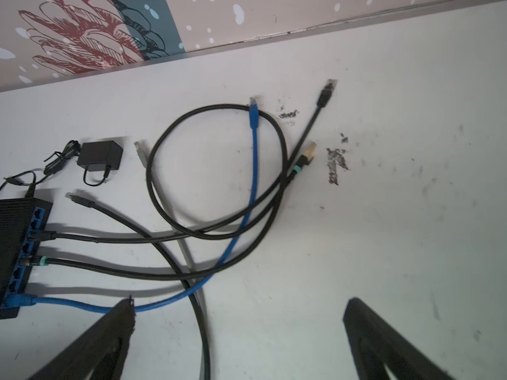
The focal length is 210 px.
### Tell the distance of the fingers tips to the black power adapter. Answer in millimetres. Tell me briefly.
299 mm from the fingertips.

